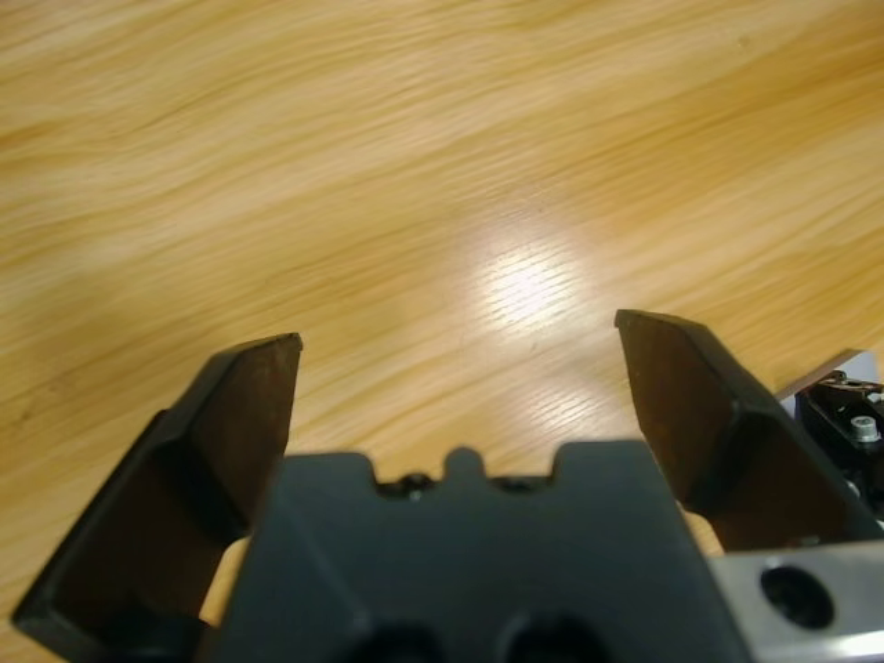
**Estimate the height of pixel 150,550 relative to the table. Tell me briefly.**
Relative to the table, the height of pixel 150,550 is 138mm.

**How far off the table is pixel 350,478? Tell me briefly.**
Pixel 350,478 is 156mm above the table.

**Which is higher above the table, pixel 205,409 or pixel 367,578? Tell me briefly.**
The one that's higher is pixel 367,578.

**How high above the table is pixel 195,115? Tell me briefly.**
Pixel 195,115 is 0mm above the table.

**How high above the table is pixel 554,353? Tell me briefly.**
Relative to the table, the height of pixel 554,353 is 0mm.

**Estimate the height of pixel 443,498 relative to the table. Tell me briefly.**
Pixel 443,498 is 162mm above the table.

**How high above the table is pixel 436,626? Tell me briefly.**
Measured up from the table, pixel 436,626 is at 174mm.

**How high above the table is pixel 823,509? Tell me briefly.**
Measured up from the table, pixel 823,509 is at 167mm.

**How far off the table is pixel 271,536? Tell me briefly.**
Measured up from the table, pixel 271,536 is at 161mm.

